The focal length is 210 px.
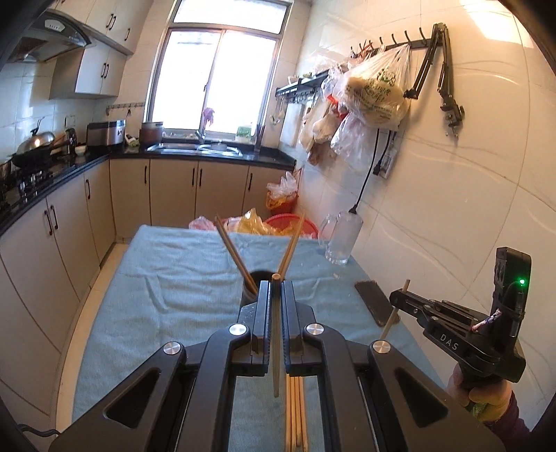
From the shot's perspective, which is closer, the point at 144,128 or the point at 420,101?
the point at 420,101

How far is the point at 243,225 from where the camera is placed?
99.1cm

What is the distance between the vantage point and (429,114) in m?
0.48

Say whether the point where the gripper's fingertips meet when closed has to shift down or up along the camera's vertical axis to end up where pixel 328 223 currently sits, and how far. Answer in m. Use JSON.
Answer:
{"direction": "up", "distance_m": 0.059}

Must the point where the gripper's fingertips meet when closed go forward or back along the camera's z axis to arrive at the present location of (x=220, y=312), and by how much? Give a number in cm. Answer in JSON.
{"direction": "forward", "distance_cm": 26.8}

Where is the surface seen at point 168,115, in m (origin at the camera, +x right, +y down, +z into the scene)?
(-1.044, -1.125, 1.654)

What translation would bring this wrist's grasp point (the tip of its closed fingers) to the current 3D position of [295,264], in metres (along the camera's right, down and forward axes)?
(0.055, 0.059, 0.476)

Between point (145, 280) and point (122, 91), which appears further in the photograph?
point (122, 91)

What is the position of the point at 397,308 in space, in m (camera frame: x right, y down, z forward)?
(0.138, 0.088, 0.205)

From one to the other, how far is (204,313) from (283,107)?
1.85m

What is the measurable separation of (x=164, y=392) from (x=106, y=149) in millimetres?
1760

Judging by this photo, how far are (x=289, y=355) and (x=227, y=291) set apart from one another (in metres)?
0.41

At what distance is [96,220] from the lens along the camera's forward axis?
1.09 metres

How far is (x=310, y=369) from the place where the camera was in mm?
65

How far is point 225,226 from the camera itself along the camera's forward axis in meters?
1.02

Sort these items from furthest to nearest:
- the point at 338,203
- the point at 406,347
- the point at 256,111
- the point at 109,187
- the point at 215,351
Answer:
the point at 256,111
the point at 109,187
the point at 338,203
the point at 406,347
the point at 215,351

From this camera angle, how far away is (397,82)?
0.49 metres

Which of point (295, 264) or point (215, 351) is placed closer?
point (215, 351)

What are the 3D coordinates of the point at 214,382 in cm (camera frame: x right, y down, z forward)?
(-1.8, 4.4, 4.9)

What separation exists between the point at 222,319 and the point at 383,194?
68.1 cm

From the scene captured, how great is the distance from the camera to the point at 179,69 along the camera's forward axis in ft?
4.73

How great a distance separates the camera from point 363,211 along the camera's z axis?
0.83m

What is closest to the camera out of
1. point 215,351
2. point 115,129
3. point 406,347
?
point 215,351

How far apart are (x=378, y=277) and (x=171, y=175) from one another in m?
1.43

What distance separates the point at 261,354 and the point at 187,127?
2.18m

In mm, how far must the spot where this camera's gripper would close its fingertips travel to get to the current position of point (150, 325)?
328

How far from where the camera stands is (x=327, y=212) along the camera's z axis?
1.10m
